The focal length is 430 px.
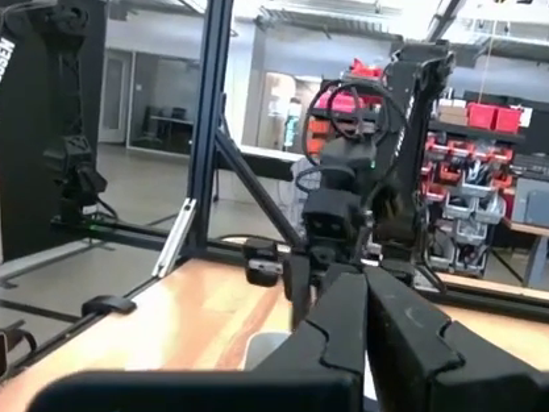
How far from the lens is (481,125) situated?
210.8cm

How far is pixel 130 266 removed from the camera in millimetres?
2950

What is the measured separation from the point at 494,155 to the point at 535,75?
2.751 metres

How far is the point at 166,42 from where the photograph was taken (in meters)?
4.611

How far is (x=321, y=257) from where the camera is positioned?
43.8 centimetres

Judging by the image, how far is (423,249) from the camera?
2.446 ft

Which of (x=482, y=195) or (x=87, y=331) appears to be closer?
(x=87, y=331)

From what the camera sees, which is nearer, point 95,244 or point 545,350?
point 545,350

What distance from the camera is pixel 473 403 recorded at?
0.044 m

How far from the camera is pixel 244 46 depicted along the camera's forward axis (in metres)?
4.632

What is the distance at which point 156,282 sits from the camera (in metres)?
0.667

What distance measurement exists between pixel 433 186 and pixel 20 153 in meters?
2.340

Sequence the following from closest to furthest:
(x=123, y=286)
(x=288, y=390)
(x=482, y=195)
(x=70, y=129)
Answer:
(x=288, y=390)
(x=70, y=129)
(x=482, y=195)
(x=123, y=286)

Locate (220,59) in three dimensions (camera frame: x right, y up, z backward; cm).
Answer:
(-8.8, 24.3, -72.4)

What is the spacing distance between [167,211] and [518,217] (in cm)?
265.1

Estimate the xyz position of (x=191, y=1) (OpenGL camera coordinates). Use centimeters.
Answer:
(-84.2, 210.7, -451.3)

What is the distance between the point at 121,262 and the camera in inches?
117.60

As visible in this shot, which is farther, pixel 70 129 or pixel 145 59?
pixel 145 59

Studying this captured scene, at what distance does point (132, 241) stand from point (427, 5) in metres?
4.222

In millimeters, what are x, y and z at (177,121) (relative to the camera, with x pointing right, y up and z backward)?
(-1019, 896, -4675)

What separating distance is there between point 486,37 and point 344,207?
4574 millimetres

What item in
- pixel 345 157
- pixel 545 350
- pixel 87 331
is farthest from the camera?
pixel 545 350

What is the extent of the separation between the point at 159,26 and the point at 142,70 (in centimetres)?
48.5
